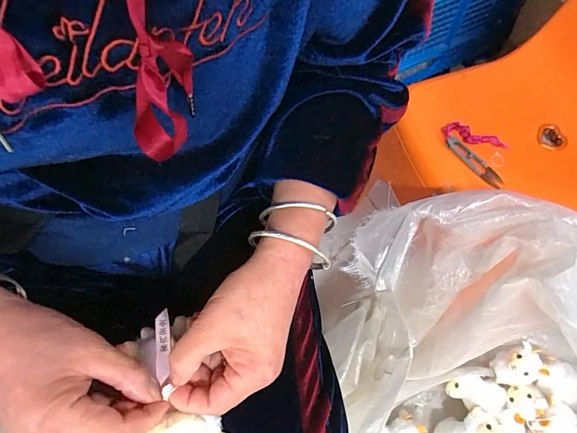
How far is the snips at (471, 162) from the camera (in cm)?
55.0
